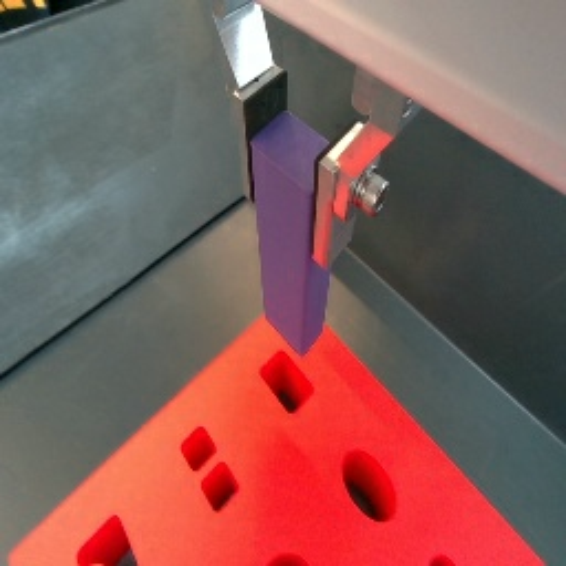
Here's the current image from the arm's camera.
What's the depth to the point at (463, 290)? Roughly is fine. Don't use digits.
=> Thirty centimetres.
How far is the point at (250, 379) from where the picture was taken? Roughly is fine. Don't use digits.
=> Twenty-five centimetres.
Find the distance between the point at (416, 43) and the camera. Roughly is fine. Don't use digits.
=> Seven centimetres.
